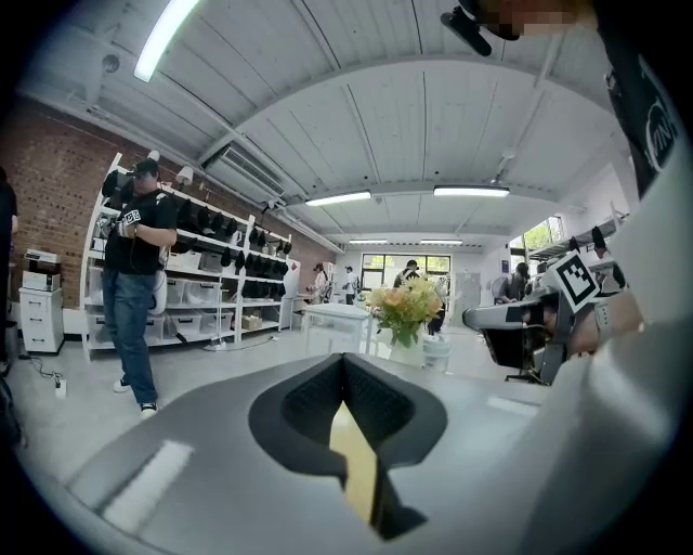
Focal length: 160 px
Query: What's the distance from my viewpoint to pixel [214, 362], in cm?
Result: Approximately 145.8 centimeters.
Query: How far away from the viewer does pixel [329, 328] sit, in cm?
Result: Approximately 168.0 centimeters.
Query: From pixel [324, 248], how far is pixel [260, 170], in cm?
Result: Approximately 385.0 centimeters.
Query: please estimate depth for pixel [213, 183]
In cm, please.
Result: Approximately 212.0 centimeters.
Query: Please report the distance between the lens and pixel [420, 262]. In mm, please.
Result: Approximately 5138 millimeters.
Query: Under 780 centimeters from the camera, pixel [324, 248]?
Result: Yes.
